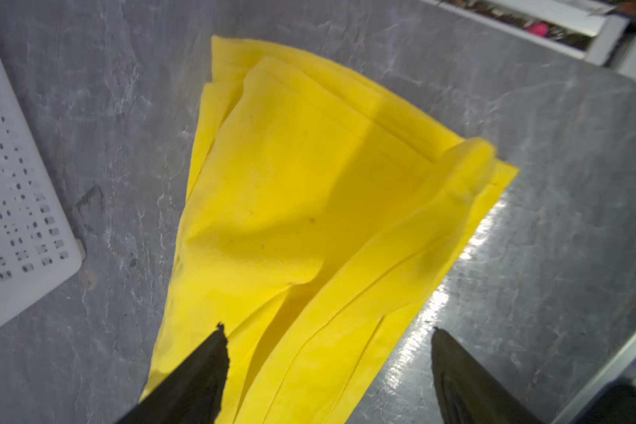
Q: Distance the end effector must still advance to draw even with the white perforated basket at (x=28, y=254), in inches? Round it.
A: 4 inches ahead.
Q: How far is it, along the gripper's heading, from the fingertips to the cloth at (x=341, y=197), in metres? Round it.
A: 0.10 metres more.
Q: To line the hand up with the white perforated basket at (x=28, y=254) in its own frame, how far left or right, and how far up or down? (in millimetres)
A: It's 244 millimetres left and 38 millimetres down.
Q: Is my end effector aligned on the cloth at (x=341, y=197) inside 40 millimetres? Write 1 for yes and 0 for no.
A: 1
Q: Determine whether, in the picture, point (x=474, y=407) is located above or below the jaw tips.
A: In the picture, point (x=474, y=407) is below the jaw tips.
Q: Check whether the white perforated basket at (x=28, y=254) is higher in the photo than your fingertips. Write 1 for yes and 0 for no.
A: 1.
